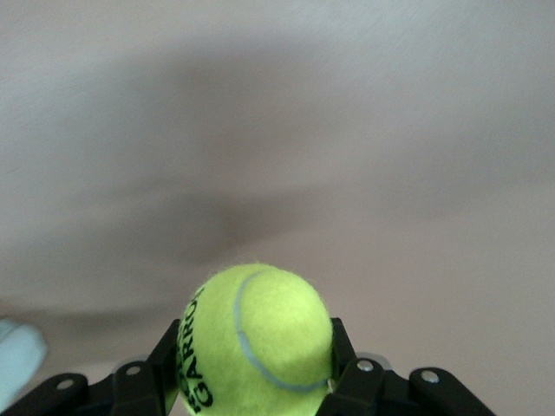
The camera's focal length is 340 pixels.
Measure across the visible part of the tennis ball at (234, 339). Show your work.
True size ≈ 5.8 cm
Opposite edges: (178, 339), (331, 339)
Apparent size = 331 - 178 = 153 px
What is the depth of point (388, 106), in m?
0.237
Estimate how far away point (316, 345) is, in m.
0.121
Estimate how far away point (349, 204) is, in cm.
27.3
